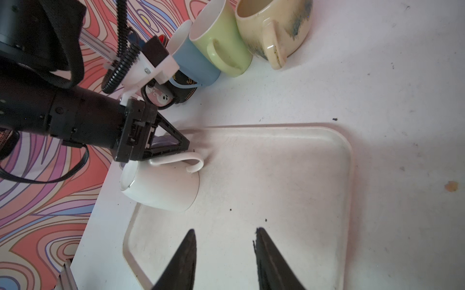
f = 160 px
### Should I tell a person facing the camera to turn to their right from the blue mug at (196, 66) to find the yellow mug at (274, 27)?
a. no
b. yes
a.

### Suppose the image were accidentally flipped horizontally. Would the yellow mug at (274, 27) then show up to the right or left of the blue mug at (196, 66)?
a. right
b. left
b.

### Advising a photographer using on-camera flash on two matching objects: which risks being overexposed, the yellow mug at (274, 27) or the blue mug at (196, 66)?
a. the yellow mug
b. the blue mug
a.

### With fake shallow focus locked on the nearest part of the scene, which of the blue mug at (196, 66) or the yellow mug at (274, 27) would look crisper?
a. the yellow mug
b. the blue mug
a.

